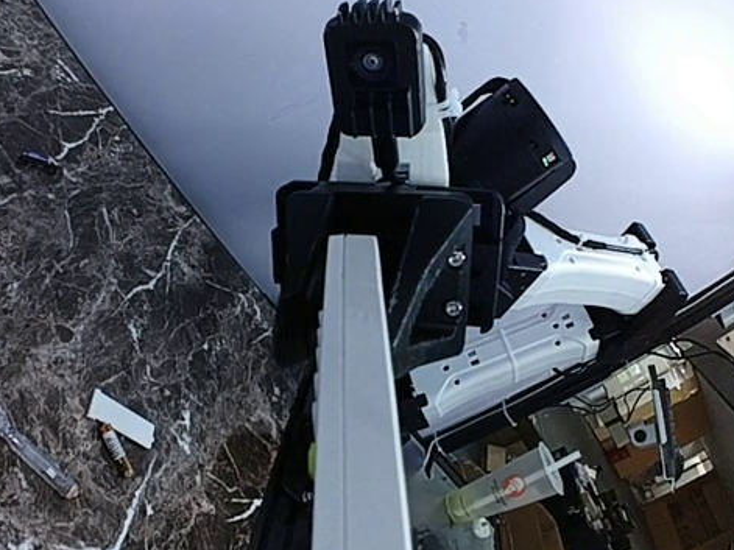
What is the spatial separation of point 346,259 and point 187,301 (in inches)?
17.06

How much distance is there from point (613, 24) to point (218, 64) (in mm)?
499

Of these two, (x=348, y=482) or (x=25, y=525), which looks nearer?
(x=348, y=482)

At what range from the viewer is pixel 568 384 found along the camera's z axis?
775 millimetres

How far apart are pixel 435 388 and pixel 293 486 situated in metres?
0.176

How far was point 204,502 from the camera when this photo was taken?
0.414 m

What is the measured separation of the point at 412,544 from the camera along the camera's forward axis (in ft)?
0.243

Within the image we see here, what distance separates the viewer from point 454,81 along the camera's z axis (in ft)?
2.027

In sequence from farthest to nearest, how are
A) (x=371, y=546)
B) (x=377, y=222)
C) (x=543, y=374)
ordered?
(x=543, y=374) > (x=377, y=222) > (x=371, y=546)

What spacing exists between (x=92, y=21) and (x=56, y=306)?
0.452 m

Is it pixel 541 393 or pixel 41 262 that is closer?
pixel 41 262

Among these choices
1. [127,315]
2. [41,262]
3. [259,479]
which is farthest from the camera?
[259,479]

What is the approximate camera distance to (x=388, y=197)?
0.214m

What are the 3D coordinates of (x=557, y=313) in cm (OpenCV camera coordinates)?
(19.1, 3.9, 51.4)

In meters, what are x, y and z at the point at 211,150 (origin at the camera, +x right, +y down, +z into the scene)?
(-0.206, -0.165, 0.676)

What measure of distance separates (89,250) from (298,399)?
0.299m

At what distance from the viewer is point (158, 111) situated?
2.155ft

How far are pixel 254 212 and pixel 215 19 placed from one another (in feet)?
0.865

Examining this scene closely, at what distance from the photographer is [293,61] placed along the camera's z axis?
0.621m

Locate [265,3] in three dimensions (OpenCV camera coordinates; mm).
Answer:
(-123, -333, 592)

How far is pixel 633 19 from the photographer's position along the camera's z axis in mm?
557

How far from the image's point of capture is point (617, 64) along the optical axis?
58.5 centimetres

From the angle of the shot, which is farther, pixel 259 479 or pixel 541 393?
pixel 541 393
